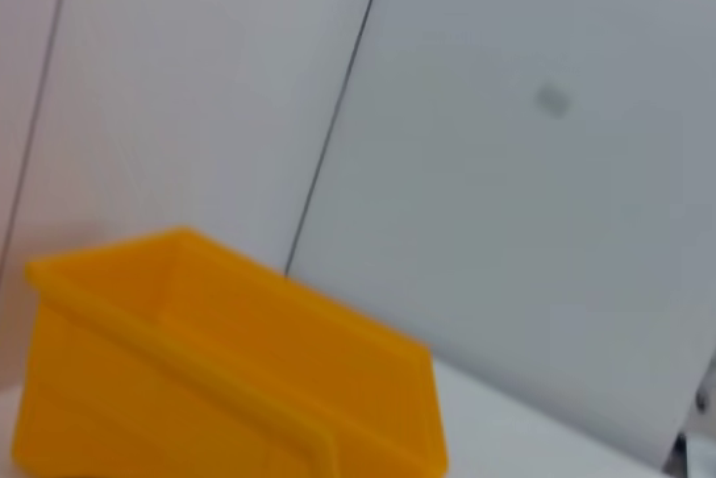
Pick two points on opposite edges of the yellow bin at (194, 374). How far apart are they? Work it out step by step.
True span ≈ 21.8 cm
Edges: (29, 364), (431, 364)
Apparent span = 431 - 29 = 402 px
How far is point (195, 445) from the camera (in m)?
0.38
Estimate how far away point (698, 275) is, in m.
0.70
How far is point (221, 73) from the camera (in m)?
0.60
